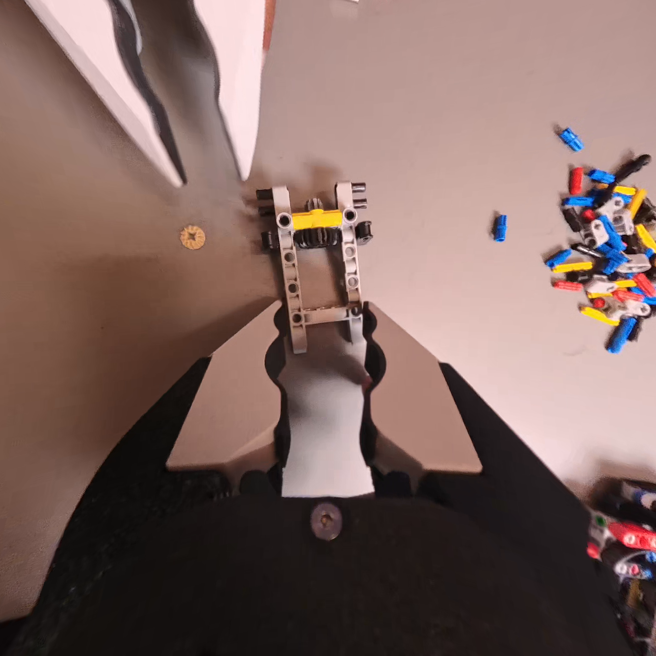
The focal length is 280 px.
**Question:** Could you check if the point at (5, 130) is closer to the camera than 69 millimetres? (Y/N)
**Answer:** N

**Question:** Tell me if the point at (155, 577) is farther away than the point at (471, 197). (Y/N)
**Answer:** N

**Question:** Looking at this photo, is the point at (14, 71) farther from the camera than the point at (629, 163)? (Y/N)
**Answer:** N

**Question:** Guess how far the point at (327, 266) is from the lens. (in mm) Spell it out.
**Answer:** One hundred fifty-nine millimetres

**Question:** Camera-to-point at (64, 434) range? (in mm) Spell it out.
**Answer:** One hundred forty-six millimetres

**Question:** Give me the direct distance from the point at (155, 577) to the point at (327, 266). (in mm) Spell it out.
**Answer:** One hundred forty millimetres

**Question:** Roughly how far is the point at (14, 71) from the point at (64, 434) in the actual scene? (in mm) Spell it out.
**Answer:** One hundred ninety-two millimetres

